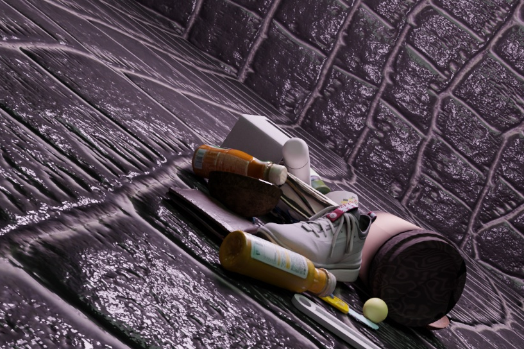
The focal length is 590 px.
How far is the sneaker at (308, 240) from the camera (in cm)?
94.4
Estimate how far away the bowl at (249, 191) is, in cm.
94.8
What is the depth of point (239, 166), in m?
0.979
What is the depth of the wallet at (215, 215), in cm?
85.5
